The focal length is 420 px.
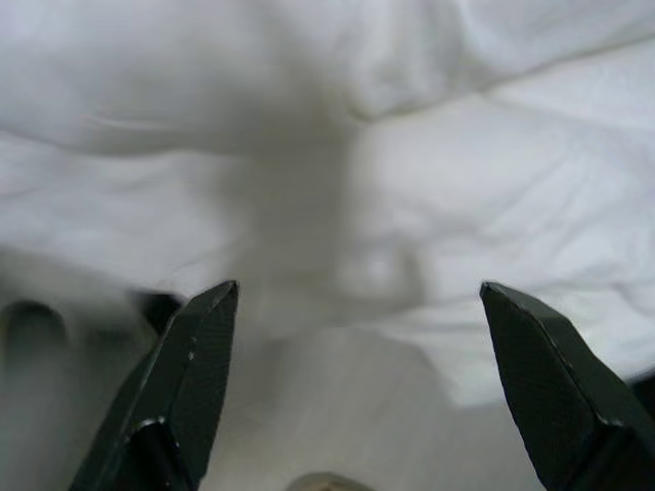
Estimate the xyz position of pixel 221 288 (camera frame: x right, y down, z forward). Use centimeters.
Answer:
(-2.4, 1.1, 9.4)

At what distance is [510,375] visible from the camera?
93 millimetres

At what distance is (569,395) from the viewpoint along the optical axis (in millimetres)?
71

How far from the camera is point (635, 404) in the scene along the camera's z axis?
0.221 ft

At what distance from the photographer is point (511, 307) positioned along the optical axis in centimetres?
9.6

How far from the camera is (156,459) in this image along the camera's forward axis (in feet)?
0.21

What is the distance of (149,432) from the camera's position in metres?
0.06

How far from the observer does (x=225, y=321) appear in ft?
0.33

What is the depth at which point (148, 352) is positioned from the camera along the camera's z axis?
0.248 feet

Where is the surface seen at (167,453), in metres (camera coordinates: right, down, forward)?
(-0.025, 0.033, 0.064)

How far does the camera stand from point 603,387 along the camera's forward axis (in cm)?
6.9

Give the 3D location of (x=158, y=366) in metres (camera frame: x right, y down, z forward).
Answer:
(-0.029, 0.021, 0.069)
